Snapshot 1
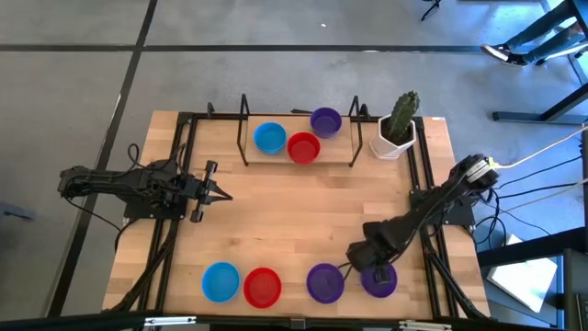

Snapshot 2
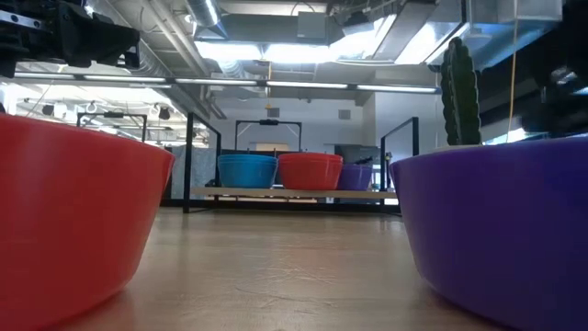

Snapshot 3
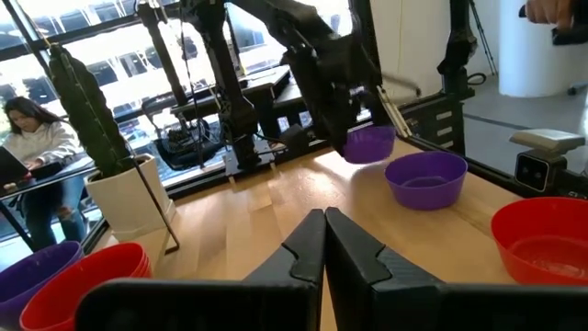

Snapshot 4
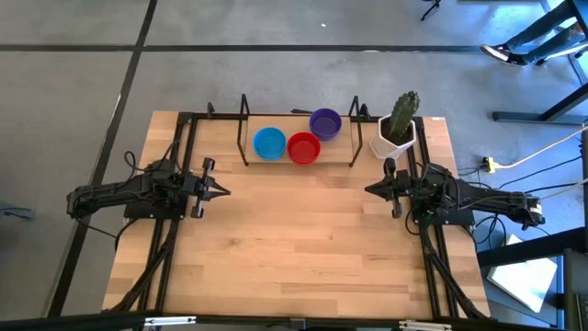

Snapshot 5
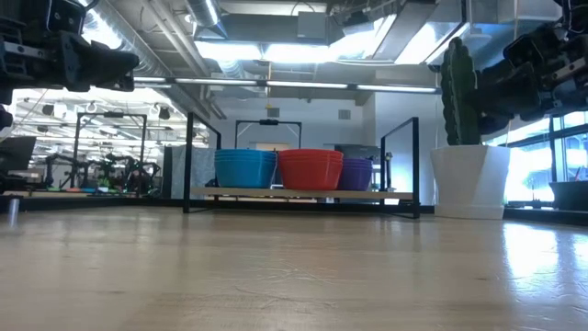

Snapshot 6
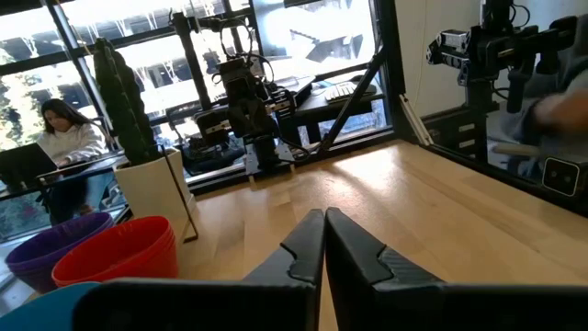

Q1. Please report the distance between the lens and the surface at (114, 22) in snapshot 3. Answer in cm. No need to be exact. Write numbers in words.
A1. two hundred ninety-three centimetres

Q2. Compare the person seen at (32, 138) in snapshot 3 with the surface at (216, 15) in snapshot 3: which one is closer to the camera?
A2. the surface at (216, 15) in snapshot 3

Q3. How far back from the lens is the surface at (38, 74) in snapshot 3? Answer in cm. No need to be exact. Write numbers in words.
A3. two hundred eighty-seven centimetres

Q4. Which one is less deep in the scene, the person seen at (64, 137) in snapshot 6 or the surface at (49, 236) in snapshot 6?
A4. the surface at (49, 236) in snapshot 6

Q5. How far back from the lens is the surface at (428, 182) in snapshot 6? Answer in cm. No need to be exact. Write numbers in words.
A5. fifty-four centimetres

